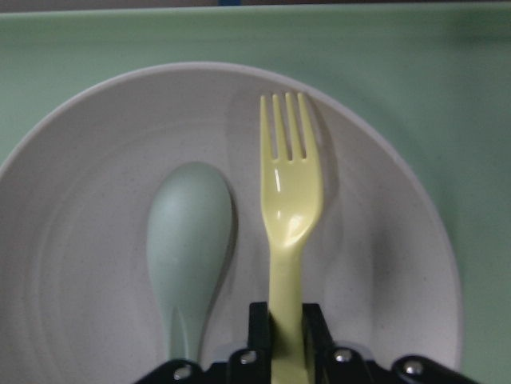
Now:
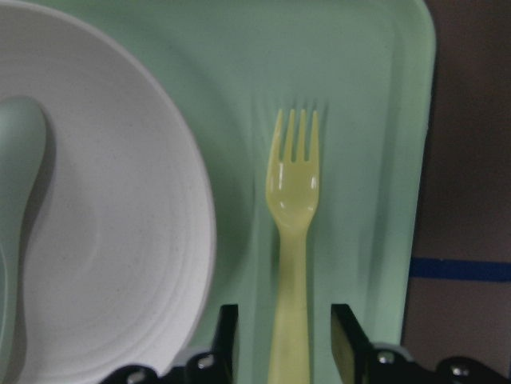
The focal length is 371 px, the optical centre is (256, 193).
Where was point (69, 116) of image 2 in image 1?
[252, 181]
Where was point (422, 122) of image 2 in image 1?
out of view
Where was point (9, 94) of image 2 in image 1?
[180, 161]
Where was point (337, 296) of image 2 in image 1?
out of view
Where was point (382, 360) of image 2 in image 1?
on the gripper
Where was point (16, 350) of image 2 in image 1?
out of view
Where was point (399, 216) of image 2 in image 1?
out of view
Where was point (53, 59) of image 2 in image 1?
[235, 119]
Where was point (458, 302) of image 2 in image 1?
out of view
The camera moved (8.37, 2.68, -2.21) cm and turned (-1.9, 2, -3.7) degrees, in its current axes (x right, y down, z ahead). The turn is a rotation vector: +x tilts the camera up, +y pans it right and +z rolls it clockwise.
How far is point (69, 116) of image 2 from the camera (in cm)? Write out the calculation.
In image 1: (252, 181)
Lens distortion: small
With the camera's turn undone = (252, 181) rotated by (1.9, -2, 3.7) degrees = (240, 168)
Shift in x = 240 - 69 = 171 px
Pixels from centre = 240 - 256 = -16 px
Depth = (focal length · move right - pixels from centre · move ahead) / shift = (371 · 8.37 - (-16) · (-2.21)) / 171 = (3105.27 - 35.36) / 171 = 3069.91 / 171 = 18.0 cm
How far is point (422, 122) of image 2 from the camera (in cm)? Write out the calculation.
In image 1: out of view, so can't triangulate
Depth ≈ 17.4 cm
